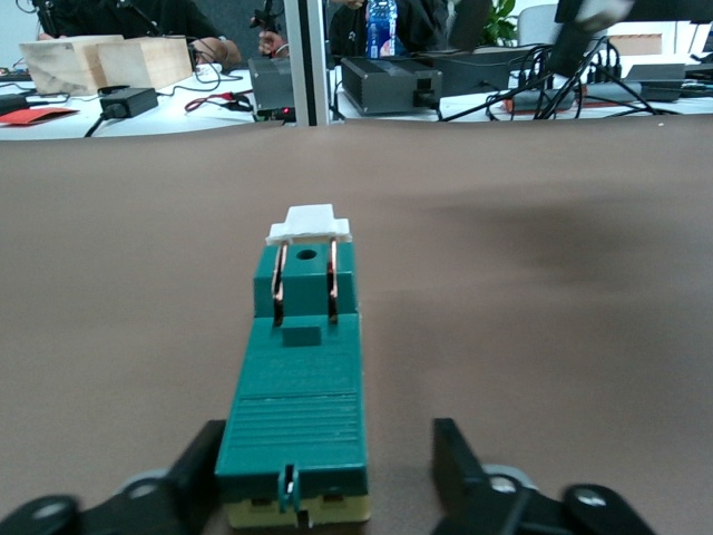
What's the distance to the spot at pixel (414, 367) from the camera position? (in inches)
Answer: about 7.4 in
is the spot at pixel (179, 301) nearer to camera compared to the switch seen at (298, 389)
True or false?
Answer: false
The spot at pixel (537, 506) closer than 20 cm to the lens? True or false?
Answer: true
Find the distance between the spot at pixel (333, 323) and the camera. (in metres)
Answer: about 0.168 m
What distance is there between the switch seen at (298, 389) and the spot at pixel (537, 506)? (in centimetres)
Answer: about 7.5 cm
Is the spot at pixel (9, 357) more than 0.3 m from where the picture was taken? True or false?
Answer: false
